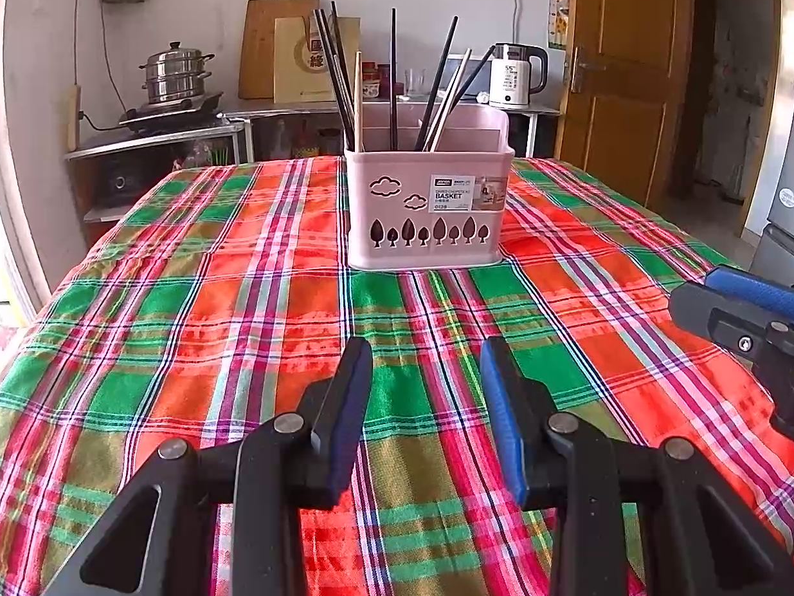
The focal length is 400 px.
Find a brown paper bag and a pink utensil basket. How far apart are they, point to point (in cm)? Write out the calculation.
Brown paper bag: at (299, 63), depth ≈ 124.7 cm
Pink utensil basket: at (421, 211), depth ≈ 34.5 cm
Offset across the image ≈ 76.4 cm
Depth offset = 124.7 − 34.5 = 90.2 cm
Straight-line distance = √(offset across the image² + depth offset²) = √(76.4² + 90.2²) = 118.2 cm
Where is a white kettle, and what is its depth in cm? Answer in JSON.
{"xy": [510, 60], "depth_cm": 125.8}
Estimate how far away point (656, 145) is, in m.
1.669
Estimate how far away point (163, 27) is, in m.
1.222
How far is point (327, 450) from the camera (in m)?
0.070
